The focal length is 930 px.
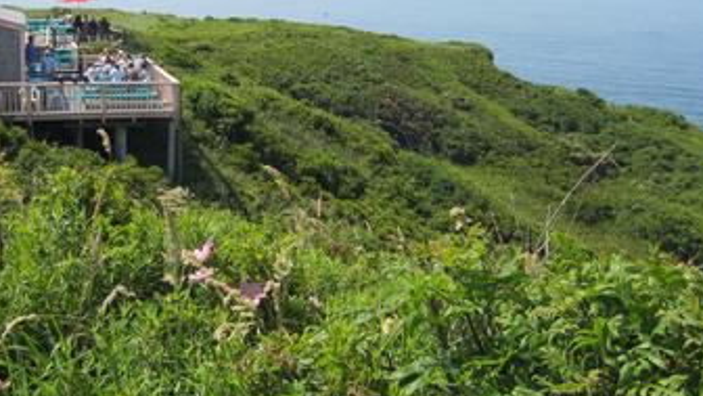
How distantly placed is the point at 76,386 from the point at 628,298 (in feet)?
7.16

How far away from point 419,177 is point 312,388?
27.1 metres

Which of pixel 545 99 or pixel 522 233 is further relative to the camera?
pixel 545 99

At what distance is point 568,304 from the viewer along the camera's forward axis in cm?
331

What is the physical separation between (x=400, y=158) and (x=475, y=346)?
28.3 m

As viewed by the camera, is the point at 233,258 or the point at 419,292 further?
the point at 233,258

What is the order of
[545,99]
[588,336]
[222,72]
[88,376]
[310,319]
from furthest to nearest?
[545,99]
[222,72]
[310,319]
[88,376]
[588,336]

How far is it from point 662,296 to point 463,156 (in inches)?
1326

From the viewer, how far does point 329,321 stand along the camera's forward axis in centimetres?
417

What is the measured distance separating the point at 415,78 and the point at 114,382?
4126cm

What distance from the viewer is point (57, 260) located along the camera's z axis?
4794mm

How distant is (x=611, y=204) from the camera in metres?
34.4

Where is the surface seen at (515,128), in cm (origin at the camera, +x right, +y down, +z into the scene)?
(724, -305, 4082)

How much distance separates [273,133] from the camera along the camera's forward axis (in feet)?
87.3

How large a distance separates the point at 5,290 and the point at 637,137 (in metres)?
43.1

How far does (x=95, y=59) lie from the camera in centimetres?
2815

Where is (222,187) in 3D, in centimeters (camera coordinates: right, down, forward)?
(-292, -25, 2130)

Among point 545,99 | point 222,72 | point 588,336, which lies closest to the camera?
point 588,336

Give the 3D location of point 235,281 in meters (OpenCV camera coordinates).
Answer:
(-0.61, 0.44, 4.95)

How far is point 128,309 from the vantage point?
439 cm

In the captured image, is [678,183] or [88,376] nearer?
[88,376]

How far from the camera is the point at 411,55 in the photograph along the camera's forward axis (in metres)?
48.1

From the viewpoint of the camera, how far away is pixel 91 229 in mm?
5112
